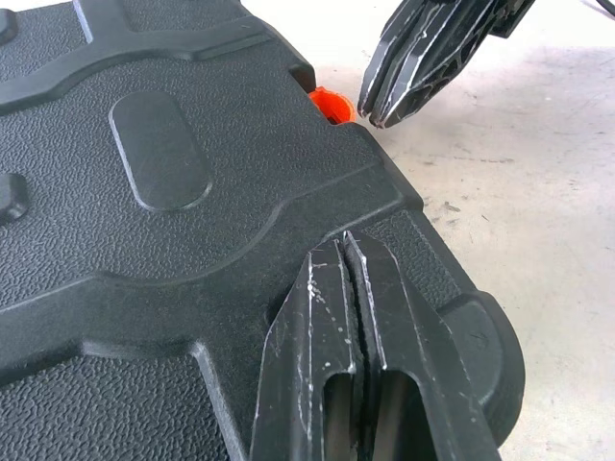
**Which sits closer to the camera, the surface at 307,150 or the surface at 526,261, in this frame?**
The surface at 307,150

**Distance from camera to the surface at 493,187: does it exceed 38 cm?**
No

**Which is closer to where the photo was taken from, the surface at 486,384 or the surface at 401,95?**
The surface at 486,384

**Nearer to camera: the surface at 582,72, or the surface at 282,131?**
The surface at 282,131

